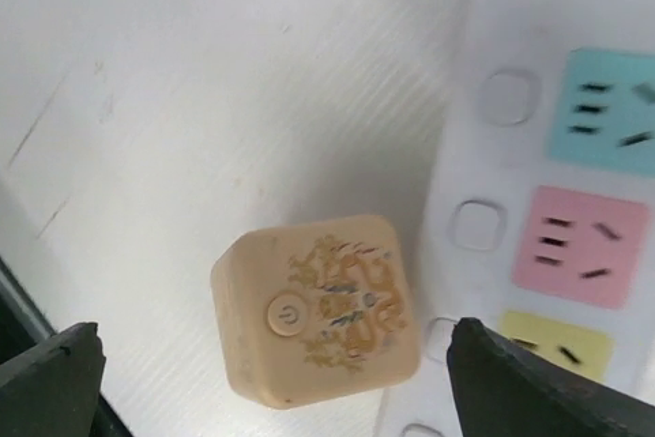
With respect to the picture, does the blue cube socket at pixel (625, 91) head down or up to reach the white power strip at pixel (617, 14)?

Up.

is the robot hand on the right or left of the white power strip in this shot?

Left.

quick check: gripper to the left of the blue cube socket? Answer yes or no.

Yes.

